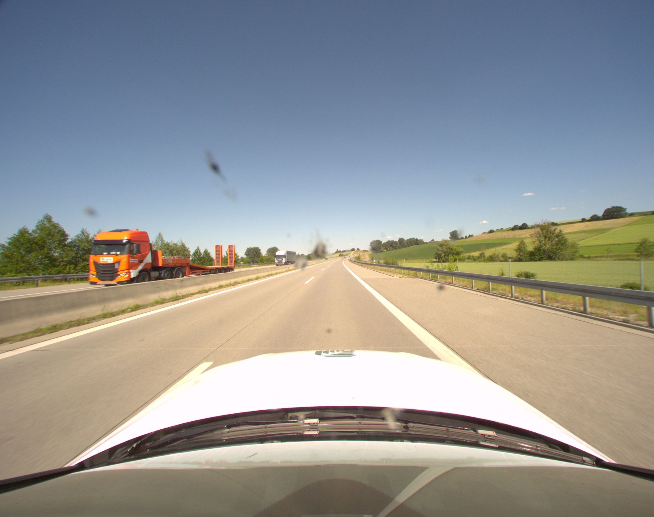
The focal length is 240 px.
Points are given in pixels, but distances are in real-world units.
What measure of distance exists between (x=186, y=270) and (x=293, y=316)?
19.0m

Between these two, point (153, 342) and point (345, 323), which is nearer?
point (153, 342)

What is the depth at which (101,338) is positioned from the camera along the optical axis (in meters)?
4.93

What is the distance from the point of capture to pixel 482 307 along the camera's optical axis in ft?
24.7

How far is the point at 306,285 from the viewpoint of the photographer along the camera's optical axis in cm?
1438

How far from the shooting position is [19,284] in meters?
18.4

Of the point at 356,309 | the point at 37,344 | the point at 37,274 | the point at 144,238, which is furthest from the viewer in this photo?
the point at 37,274

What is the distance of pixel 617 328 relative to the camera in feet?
16.8

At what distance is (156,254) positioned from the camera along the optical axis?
18.1 meters

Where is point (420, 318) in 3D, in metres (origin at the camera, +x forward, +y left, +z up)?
(6.20, -2.27, -1.53)

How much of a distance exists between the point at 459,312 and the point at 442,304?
3.81ft

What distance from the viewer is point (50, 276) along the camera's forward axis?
1777 cm

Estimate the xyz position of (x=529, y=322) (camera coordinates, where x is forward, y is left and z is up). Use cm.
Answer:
(559, -453, -148)

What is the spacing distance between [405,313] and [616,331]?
409 centimetres

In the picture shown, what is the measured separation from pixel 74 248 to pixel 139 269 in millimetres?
12959

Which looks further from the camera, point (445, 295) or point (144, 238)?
point (144, 238)

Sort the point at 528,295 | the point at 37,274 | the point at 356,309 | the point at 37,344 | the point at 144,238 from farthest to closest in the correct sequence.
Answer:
1. the point at 37,274
2. the point at 144,238
3. the point at 528,295
4. the point at 356,309
5. the point at 37,344

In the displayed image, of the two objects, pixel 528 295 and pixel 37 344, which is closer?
pixel 37 344

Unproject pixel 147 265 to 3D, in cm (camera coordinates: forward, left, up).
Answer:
(1716, 1293, -56)

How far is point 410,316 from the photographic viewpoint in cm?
640

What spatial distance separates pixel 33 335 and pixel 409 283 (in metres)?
14.7

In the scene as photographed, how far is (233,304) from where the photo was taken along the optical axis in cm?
856

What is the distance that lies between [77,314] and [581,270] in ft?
354
